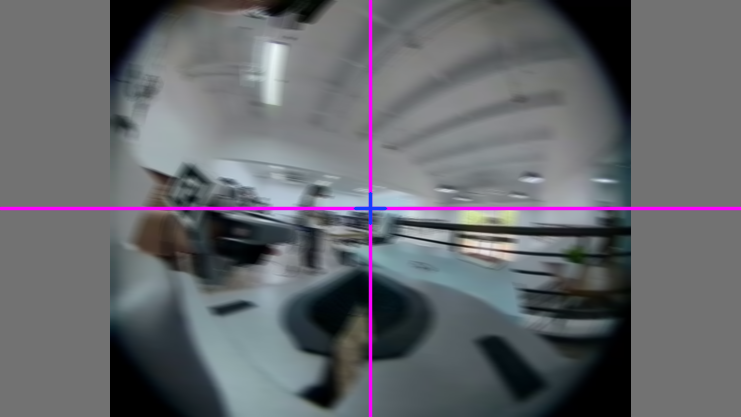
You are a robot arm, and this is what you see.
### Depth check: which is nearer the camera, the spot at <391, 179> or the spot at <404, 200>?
the spot at <391, 179>

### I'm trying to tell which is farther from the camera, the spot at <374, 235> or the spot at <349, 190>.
the spot at <349, 190>

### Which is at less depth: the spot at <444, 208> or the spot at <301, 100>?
the spot at <301, 100>

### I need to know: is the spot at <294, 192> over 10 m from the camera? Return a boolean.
false

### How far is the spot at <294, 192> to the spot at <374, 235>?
about 6.06 m

